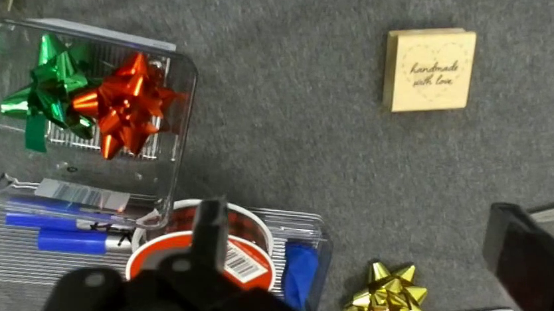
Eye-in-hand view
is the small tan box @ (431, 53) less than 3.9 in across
yep
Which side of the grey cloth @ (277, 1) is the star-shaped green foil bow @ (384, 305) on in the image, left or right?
right
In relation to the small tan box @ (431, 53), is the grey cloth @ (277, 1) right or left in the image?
left
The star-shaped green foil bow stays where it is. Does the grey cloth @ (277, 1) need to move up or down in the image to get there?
down
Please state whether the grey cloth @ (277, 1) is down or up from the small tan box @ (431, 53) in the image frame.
up
